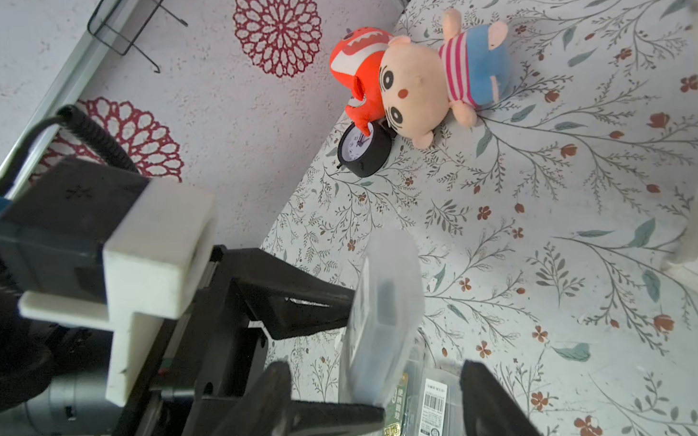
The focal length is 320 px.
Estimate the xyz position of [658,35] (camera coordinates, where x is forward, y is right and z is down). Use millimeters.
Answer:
(289, 315, -173)

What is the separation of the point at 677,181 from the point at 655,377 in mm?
149

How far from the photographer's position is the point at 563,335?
0.883 feet

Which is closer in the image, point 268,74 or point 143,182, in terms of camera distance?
point 143,182

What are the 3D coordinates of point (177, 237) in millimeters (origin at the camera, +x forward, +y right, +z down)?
(107, -53, 5)

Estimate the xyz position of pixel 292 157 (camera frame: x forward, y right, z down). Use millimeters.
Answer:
(731, -125, -130)

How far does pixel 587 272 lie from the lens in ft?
0.887

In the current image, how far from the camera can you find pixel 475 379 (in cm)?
8.7

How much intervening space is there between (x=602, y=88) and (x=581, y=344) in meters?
0.245

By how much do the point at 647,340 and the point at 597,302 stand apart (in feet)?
0.127

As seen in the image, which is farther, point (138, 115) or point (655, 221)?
point (138, 115)

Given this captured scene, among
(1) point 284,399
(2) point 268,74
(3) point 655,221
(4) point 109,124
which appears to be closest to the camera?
(1) point 284,399

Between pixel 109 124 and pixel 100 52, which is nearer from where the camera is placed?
pixel 100 52

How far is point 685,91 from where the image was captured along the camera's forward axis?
26.0 cm

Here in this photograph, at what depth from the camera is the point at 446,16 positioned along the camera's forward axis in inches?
14.74

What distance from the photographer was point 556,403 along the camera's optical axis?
0.258m

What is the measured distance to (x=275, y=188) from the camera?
74.2 cm

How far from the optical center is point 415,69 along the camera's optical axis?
390 millimetres

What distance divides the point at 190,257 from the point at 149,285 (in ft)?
0.044

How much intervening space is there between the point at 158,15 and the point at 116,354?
571mm

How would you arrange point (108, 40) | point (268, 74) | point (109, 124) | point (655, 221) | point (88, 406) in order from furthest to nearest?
point (268, 74) > point (109, 124) > point (108, 40) > point (655, 221) > point (88, 406)

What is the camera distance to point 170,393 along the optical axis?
0.140m

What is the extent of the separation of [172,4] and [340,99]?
1.120 feet
